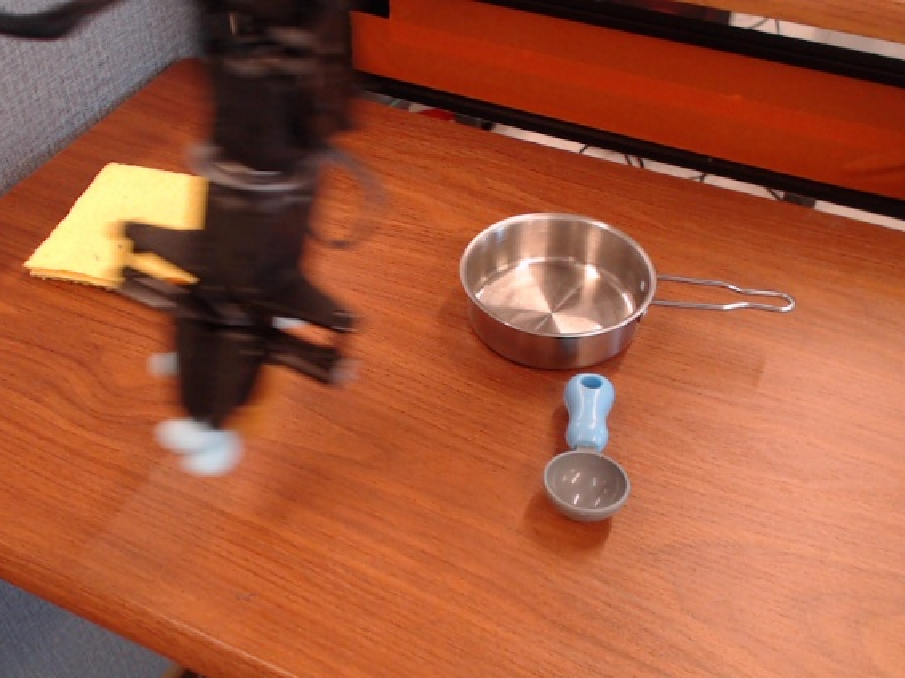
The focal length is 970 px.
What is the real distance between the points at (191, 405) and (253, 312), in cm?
5.7
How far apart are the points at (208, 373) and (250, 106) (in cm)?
12.3
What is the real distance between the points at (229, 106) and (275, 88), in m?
0.019
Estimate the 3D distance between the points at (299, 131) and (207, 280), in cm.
6.4
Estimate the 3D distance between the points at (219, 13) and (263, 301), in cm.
9.5
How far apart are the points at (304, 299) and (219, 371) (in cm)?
4.3
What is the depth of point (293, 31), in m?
0.335
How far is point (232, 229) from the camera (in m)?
0.330
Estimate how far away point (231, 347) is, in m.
0.352
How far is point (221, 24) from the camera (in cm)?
31.8
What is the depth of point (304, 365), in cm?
35.5
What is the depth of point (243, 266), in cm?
33.6
